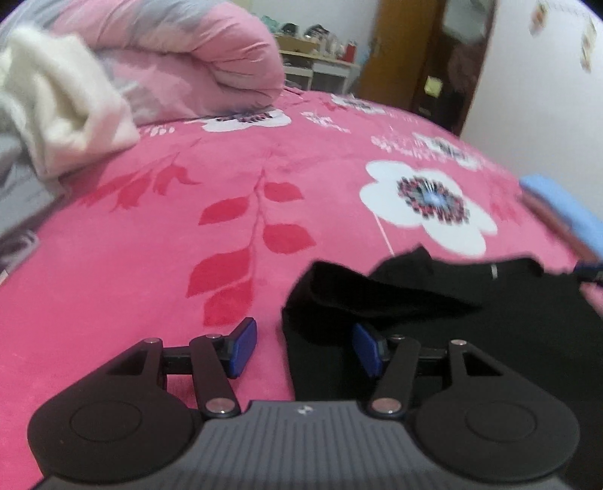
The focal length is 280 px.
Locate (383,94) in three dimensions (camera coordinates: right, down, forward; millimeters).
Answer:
(687, -1398, 2054)

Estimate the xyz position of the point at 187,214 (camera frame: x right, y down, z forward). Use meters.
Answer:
(-0.110, -0.040, 0.249)

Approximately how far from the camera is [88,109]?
8.07 inches

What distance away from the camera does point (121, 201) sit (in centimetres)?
25.0

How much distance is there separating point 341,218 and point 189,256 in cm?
16.0

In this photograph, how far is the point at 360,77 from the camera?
6.259 feet

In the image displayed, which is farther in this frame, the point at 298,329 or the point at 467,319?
the point at 467,319

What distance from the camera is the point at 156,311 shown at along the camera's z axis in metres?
0.16

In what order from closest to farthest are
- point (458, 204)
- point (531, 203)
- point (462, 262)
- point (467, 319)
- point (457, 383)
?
point (457, 383), point (467, 319), point (462, 262), point (458, 204), point (531, 203)

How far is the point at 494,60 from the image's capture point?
49.94 inches

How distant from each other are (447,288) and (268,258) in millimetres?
152

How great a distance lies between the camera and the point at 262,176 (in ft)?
1.09

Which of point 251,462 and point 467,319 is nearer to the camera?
point 251,462

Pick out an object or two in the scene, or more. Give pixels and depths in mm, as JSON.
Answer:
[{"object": "pink flowered bedcover", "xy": [151, 245], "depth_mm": 208}, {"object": "black garment", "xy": [433, 302], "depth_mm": 182}]

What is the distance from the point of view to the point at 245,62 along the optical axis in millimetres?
434

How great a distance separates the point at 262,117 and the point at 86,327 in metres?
0.53

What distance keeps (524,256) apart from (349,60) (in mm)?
2090

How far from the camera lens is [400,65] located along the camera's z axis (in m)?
1.92
